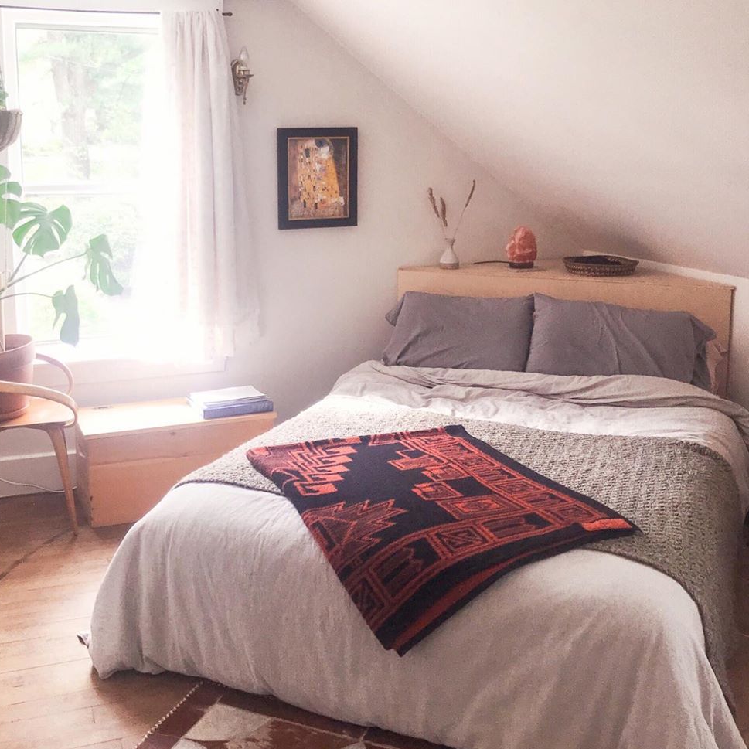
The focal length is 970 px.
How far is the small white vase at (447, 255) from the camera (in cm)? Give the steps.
Edge pixels: (449, 238), (449, 269)
Real size ~ 13.9 cm
Size in the image = 269 - 238 = 31 px
Distance = focal length * real size / size in the image = 970 * 13.9 / 31 = 434.9 cm
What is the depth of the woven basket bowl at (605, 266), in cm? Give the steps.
Edge pixels: (563, 263), (637, 265)
Real size ~ 31.1 cm
Size in the image = sqrt((637 - 563)**2 + (265 - 263)**2) = 74 px
Distance = focal length * real size / size in the image = 970 * 31.1 / 74 = 407.7 cm
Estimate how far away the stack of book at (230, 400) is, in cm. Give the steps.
Edge pixels: (191, 407), (269, 397)
Real size ~ 31.9 cm
Size in the image = sqrt((269 - 191)**2 + (407 - 397)**2) = 79 px
Distance = focal length * real size / size in the image = 970 * 31.9 / 79 = 391.7 cm
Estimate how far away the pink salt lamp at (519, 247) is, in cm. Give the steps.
Edge pixels: (522, 226), (522, 269)
Real size ~ 18.8 cm
Size in the image = 269 - 226 = 43 px
Distance = focal length * real size / size in the image = 970 * 18.8 / 43 = 424.1 cm
